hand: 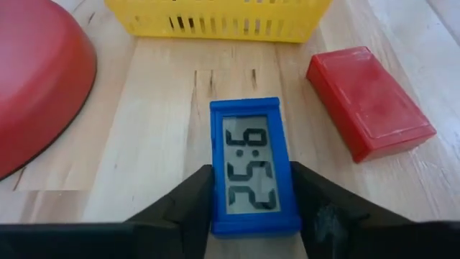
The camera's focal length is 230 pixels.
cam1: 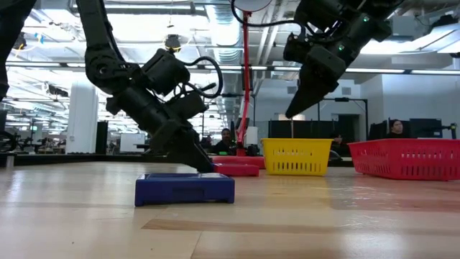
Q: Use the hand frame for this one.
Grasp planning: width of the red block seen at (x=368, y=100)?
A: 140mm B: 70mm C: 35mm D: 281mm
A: C
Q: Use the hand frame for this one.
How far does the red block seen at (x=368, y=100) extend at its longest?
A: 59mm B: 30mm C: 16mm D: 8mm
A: A
